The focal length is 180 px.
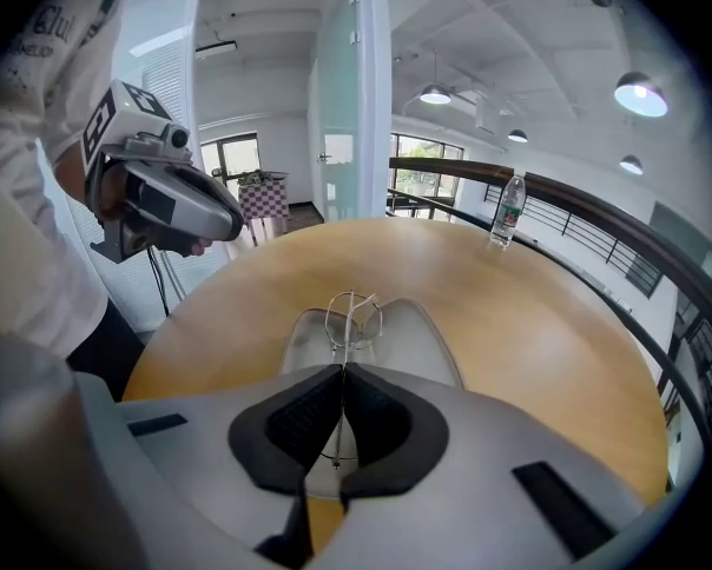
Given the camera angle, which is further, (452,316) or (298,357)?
(452,316)

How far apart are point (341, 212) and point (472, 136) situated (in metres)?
4.964

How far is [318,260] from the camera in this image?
368 mm

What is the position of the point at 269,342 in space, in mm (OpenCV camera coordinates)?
(-106, 72, 202)

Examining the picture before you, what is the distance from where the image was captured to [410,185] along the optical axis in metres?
4.405

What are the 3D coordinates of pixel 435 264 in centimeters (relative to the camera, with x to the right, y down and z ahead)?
(16.8, -4.2, 35.9)

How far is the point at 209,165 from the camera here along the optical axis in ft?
8.040

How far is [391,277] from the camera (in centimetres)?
32.0

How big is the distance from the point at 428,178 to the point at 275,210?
4.359 metres

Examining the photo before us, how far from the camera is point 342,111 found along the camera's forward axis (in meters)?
0.971

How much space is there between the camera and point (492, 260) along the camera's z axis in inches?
14.95

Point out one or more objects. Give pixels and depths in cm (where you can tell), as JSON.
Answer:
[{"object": "dark railing", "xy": [584, 207]}, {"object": "bottle", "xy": [507, 212], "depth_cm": 39.6}]

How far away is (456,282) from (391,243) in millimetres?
192

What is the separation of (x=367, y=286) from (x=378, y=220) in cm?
37.7

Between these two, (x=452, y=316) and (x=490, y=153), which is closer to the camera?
(x=452, y=316)

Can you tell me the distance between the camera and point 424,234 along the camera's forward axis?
49.1cm

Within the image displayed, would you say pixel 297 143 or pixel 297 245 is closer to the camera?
pixel 297 245

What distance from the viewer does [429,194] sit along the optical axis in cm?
473.7
